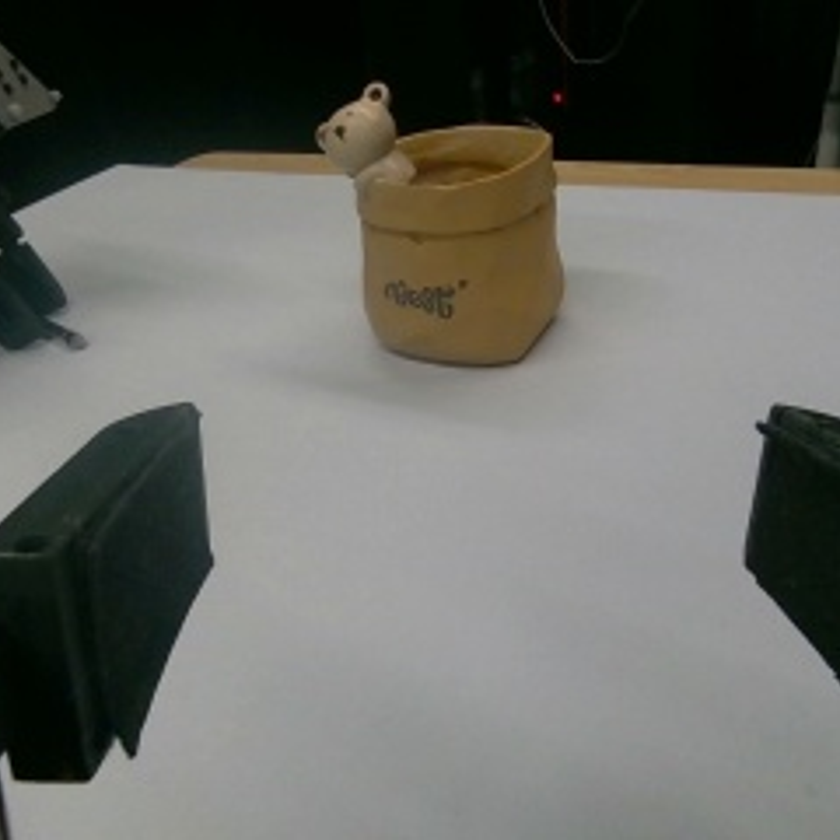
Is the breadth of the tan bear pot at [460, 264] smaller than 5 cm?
Nope.

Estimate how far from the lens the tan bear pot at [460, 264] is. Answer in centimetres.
28.1 cm.

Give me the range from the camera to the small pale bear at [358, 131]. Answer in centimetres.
27.4 cm.

